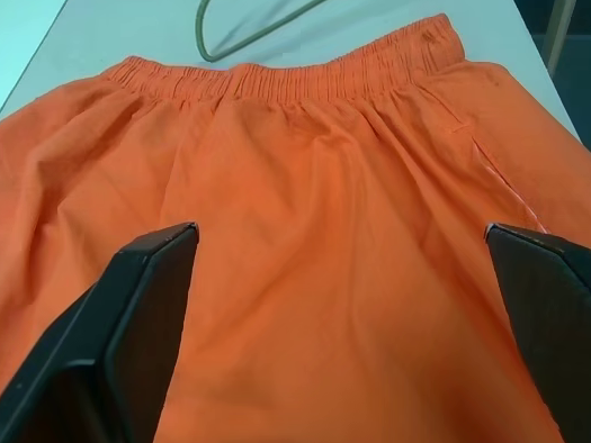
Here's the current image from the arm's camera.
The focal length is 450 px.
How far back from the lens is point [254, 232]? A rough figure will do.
The camera is separated from point [254, 232] by 0.21 m.
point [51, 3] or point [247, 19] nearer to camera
Between point [51, 3] and point [247, 19], the lens is nearest to point [247, 19].
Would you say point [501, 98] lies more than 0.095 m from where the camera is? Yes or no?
yes
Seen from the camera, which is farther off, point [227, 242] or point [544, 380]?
In terms of distance to the camera, between point [227, 242] and point [544, 380] the larger belongs to point [227, 242].
